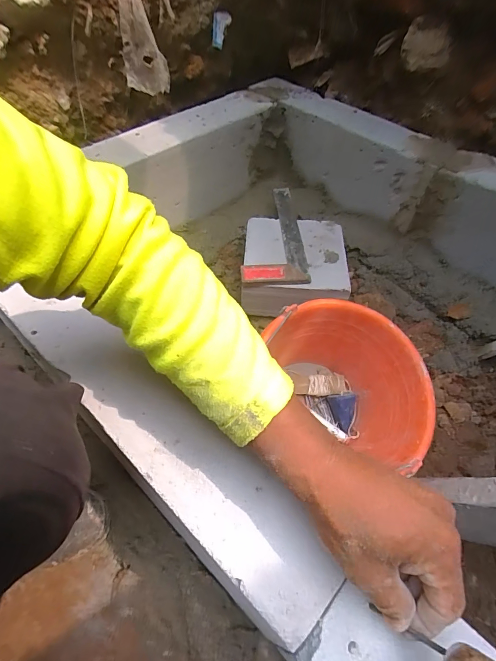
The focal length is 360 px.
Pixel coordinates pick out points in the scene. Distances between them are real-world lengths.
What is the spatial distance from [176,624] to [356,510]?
13.49 inches

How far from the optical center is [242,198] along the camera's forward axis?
2.893ft

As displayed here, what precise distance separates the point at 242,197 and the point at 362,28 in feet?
1.277

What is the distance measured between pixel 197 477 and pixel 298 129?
2.569 ft

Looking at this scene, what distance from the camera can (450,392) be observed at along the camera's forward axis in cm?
65.5

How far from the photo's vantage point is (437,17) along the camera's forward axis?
67.7 centimetres

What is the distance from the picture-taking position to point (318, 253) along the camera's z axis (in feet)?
2.325

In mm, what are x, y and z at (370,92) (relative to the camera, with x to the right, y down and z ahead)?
(266, -517, 782)

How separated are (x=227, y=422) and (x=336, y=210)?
29.22 inches

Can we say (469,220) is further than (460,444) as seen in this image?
Yes

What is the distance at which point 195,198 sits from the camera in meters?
0.776

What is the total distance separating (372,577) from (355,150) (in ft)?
2.502

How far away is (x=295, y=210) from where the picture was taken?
2.884 feet

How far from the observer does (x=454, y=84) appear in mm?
730

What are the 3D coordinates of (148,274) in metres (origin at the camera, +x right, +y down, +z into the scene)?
(-0.064, -0.036, 0.233)

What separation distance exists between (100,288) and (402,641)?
31.1cm

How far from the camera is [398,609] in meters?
0.224

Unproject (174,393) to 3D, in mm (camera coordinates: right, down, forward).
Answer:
(-71, 61, 348)

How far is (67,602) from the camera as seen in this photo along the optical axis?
17.46 inches

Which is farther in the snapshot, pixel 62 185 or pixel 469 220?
pixel 469 220

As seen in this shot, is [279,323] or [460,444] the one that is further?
[460,444]

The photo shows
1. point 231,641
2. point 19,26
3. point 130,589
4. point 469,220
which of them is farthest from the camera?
point 469,220

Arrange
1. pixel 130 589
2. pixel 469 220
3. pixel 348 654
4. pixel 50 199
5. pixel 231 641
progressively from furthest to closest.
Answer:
1. pixel 469 220
2. pixel 130 589
3. pixel 231 641
4. pixel 348 654
5. pixel 50 199
